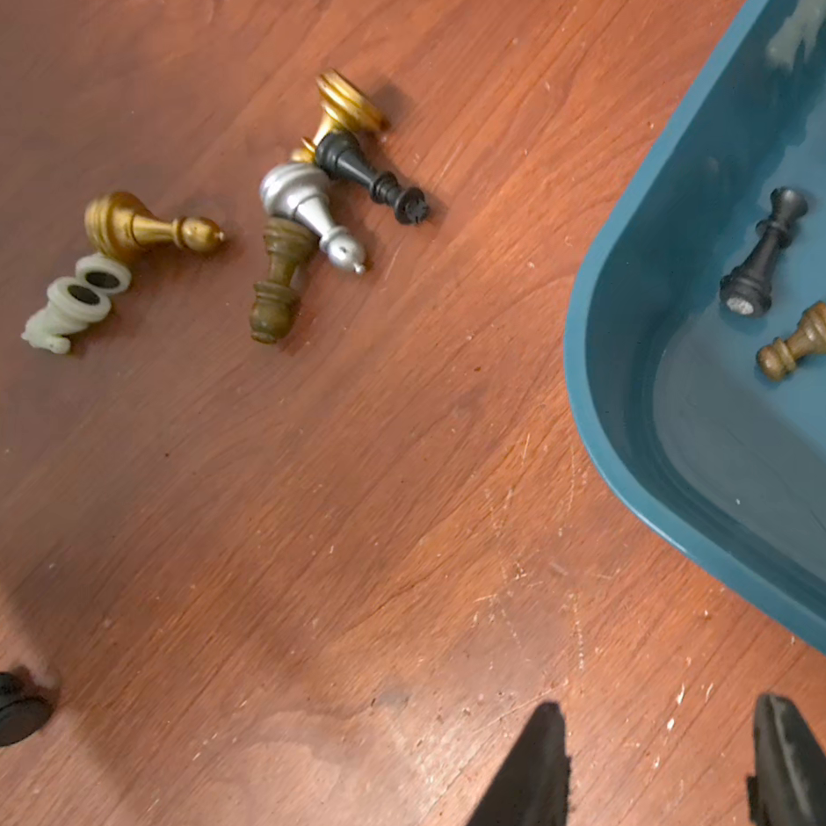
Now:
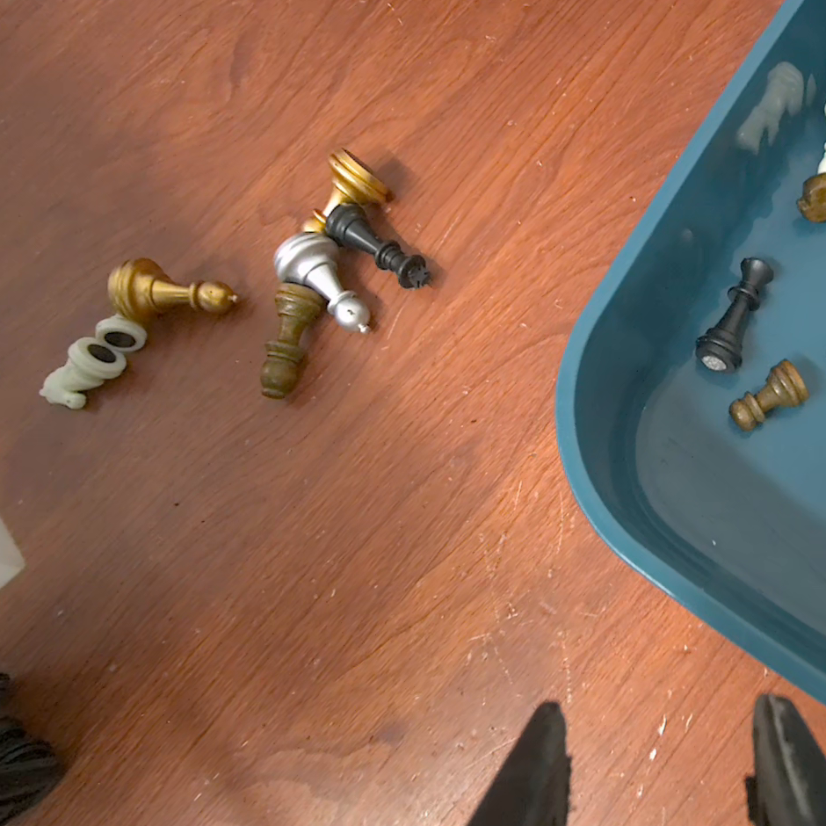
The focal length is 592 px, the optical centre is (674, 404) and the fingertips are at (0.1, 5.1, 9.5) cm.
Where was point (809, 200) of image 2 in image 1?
out of view
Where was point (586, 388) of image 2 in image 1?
[598, 332]
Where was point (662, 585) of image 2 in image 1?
[681, 546]
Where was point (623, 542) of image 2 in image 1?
[640, 500]
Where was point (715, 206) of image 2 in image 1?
[742, 132]
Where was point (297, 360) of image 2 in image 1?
[288, 302]
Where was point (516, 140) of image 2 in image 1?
[522, 60]
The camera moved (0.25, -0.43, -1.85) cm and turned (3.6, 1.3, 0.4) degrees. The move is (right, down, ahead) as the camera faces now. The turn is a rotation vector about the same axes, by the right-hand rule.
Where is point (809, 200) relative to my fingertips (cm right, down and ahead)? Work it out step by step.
Match in image 1: out of view, so can't triangulate
Depth ~ 23.0 cm
Right of the camera ~ 5.3 cm
Down from the camera ~ -7.4 cm
Offset = (right, down, depth) - fingertips = (5.3, -7.4, 23.0) - (0.1, 5.1, 9.5) = (5.2, -12.5, 13.5) cm
Between the fingers? no
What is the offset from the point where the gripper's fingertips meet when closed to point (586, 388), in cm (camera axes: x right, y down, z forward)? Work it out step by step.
Match in image 1: (598, 332)
Lens distortion: small, but non-square pixels can throw off triangulation
Depth ~ 17.1 cm
Right of the camera = (x - centre x) * depth / focal length = (586 - 674) * 17.1 / 592 = -2.5 cm
Down from the camera = (y - centre y) * depth / focal length = (388 - 404) * 17.1 / 592 = -0.5 cm
Offset = (right, down, depth) - fingertips = (-2.5, -0.5, 17.1) - (0.1, 5.1, 9.5) = (-2.6, -5.6, 7.6) cm
Between the fingers? no
